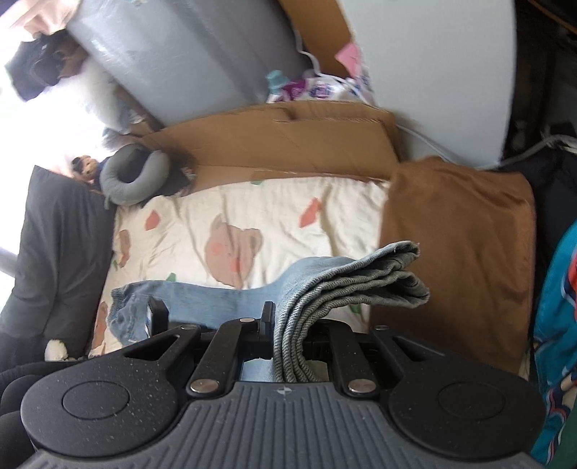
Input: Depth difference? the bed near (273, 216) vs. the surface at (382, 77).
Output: 320 mm
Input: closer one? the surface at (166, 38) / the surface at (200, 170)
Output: the surface at (166, 38)
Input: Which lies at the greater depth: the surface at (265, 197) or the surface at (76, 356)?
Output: the surface at (76, 356)
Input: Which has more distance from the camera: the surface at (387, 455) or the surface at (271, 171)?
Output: the surface at (271, 171)
